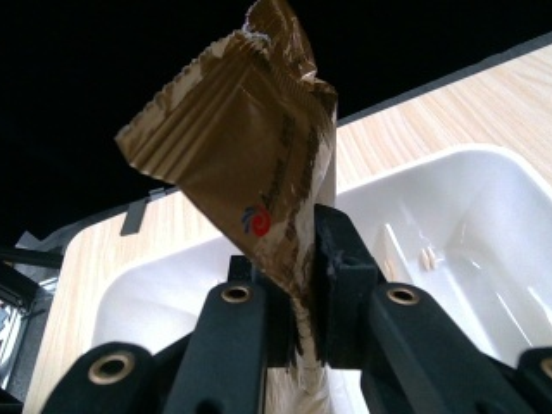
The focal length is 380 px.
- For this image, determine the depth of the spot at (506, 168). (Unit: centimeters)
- Roughly 18.5 cm.
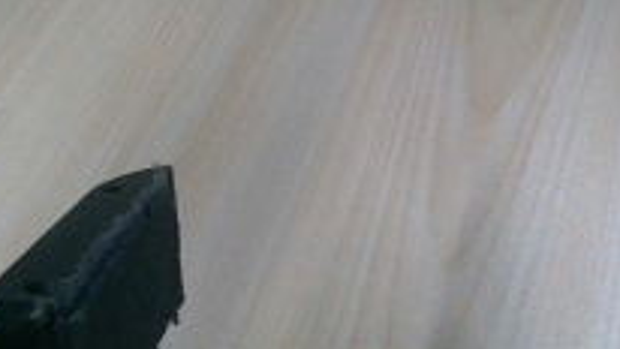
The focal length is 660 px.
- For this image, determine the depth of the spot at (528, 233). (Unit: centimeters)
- Roughly 15.4 cm.
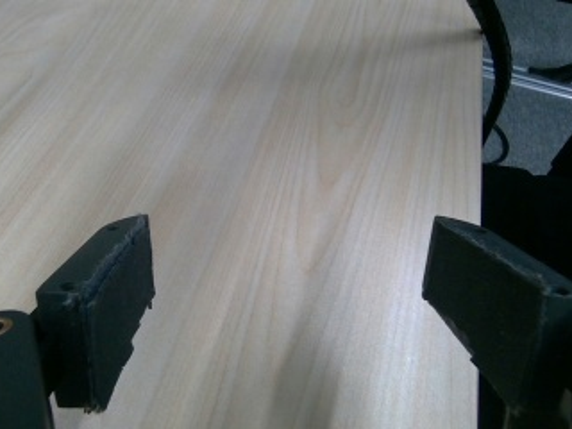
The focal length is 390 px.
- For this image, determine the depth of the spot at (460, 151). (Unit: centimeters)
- Roughly 20.0 cm.
